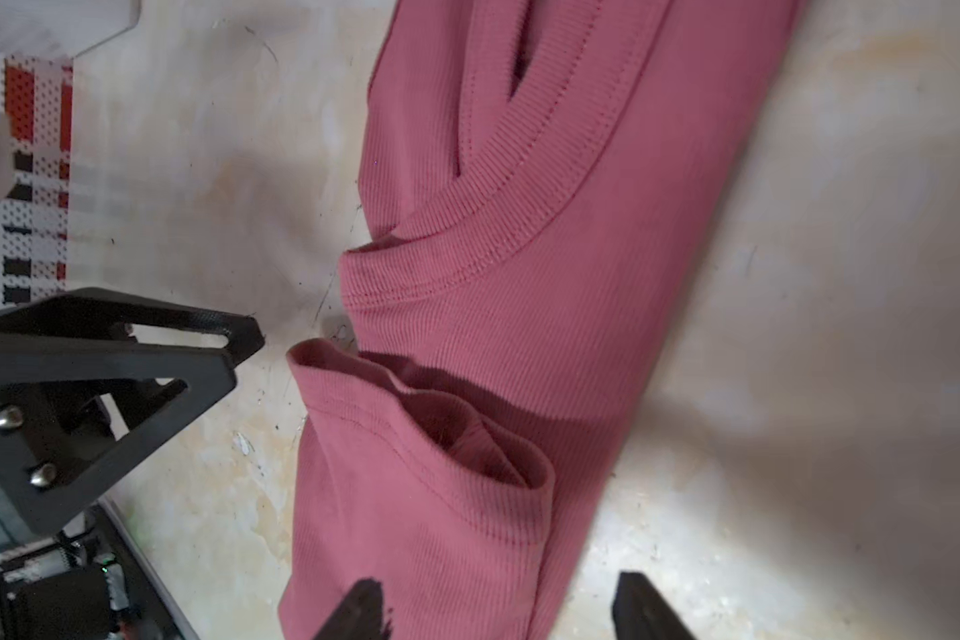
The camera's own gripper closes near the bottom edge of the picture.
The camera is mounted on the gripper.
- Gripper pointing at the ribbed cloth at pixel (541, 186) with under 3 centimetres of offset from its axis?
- no
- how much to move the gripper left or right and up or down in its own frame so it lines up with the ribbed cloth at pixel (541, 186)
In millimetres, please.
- You'd move 15 millimetres right and 69 millimetres up.
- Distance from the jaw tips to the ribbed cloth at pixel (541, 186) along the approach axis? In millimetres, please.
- Around 84 millimetres forward.
